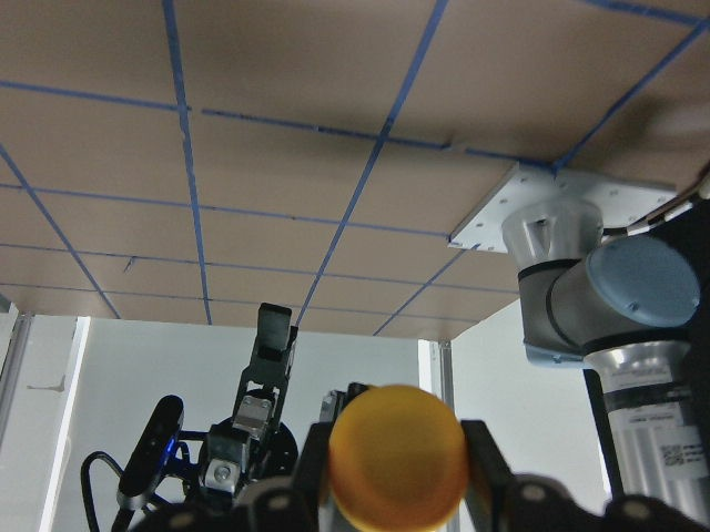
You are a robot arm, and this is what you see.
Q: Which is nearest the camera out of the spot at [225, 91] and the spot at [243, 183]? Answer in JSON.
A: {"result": "spot at [225, 91]"}
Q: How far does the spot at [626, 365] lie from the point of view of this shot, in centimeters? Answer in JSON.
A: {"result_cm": 58.2}
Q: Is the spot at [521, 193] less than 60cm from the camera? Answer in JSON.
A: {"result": false}
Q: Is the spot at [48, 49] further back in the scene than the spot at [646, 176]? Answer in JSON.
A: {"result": false}
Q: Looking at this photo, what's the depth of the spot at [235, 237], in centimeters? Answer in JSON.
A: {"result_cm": 92.3}
